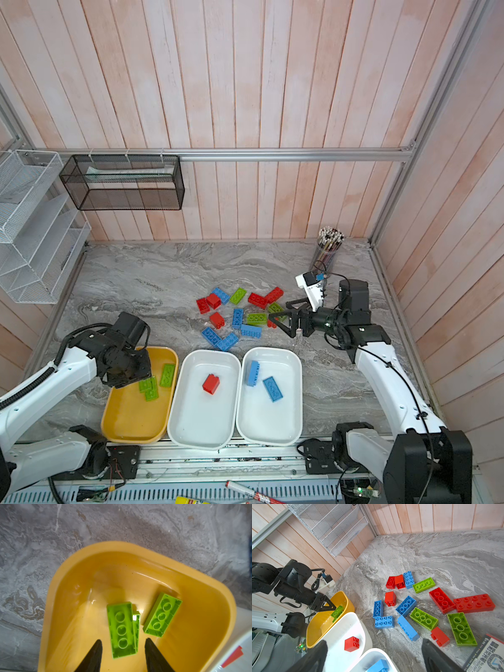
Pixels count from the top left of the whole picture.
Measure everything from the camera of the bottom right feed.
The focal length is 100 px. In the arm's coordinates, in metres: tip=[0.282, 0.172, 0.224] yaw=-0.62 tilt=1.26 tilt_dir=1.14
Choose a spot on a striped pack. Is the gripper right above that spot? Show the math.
Striped pack: at (489, 659)
Spot straight below the gripper: (418, 667)
Offset right in the image ≈ 0.127 m
Offset up in the image ≈ 0.002 m
Image right, in the arm's axes = (cos(yaw), sin(yaw)) = (cos(-0.62), sin(-0.62)) = (0.814, -0.581)
Image up, in the arm's axes = (-sin(yaw), cos(yaw)) = (0.581, 0.814)
Move = offset right × image right + offset up × image up = 0.127 × (0.814, -0.581) + 0.002 × (0.581, 0.814) = (0.105, -0.072) m
New position = tip + move = (0.282, 0.172) + (0.105, -0.072) = (0.387, 0.100) m
Distance to move = √(0.105² + (-0.072)²) = 0.127 m
Lined up (within 0.02 m)? 0.127 ≥ 0.02, so no
